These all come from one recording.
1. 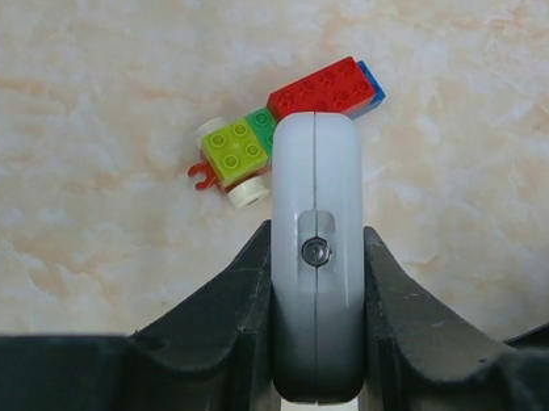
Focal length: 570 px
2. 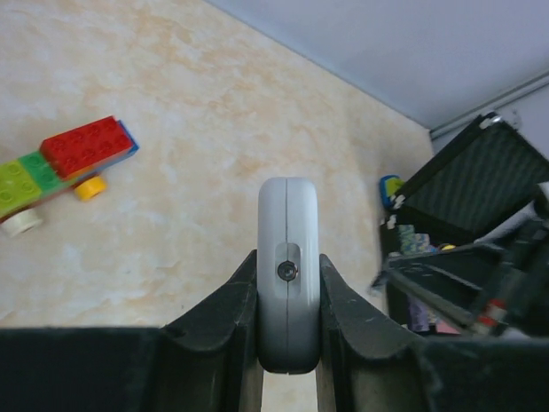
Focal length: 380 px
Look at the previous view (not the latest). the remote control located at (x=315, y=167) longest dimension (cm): 5.3
